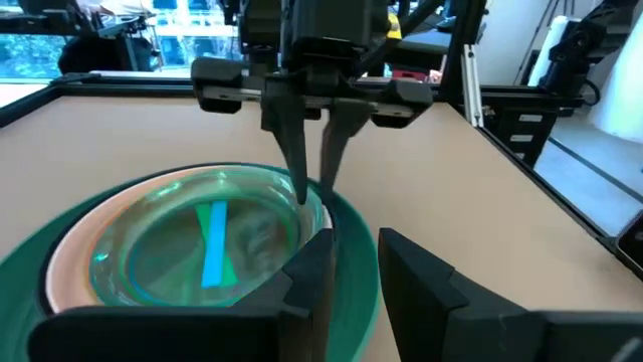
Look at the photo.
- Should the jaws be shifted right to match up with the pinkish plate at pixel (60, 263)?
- No
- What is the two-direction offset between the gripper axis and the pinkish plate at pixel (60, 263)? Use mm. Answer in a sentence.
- It's 176 millimetres left and 61 millimetres down in the gripper's frame.
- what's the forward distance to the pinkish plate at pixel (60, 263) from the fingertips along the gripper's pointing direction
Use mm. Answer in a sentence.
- The remaining forward travel before the fingers are even with the pinkish plate at pixel (60, 263) is 76 millimetres.
